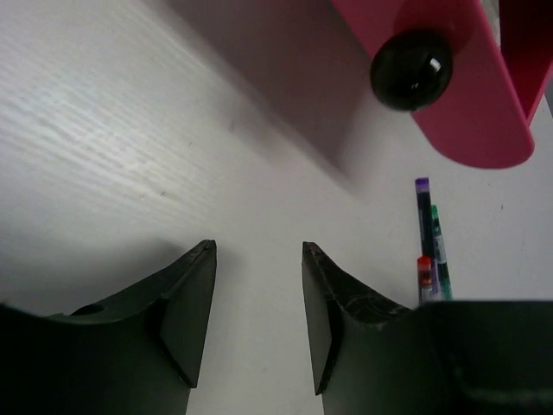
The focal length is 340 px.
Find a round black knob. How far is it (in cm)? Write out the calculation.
Pixel: (411, 68)
Edges: (371, 70), (452, 70)
Size in pixels = 452 - 371 = 81 px
Actual size ≈ 3.0 cm
Distance from the camera = focal length × actual size / size in pixels = 340 × 3.0 / 81 = 12.6 cm
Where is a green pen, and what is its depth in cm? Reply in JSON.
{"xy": [438, 239], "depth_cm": 31.9}
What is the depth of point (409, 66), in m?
0.13
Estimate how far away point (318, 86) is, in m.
0.22
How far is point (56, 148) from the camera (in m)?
0.14
